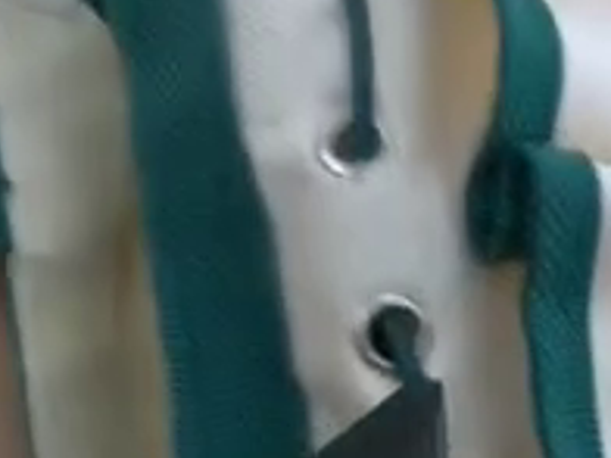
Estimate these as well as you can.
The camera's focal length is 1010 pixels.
Operator: Give me the depth of the point at 294,353.
A) 5.4 centimetres
B) 14.0 centimetres
C) 22.8 centimetres
D) 8.7 centimetres
Robot: B
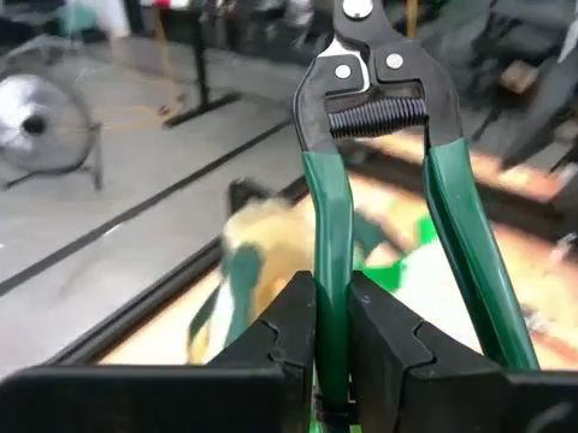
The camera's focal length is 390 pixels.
Operator: Give me the depth of the point at 175,119.
A) 529.2 centimetres
B) 281.1 centimetres
C) 79.3 centimetres
D) 149.3 centimetres
Robot: B
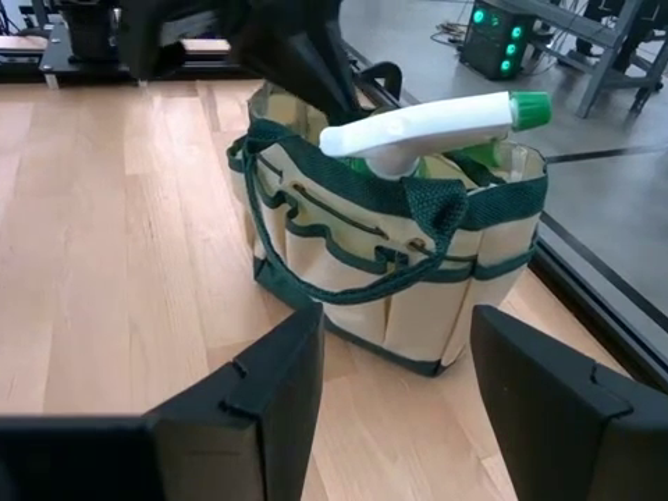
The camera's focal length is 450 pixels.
Operator: Give me the depth of the point at 241,128.
A) 26.2 centimetres
B) 57.0 centimetres
Robot: B
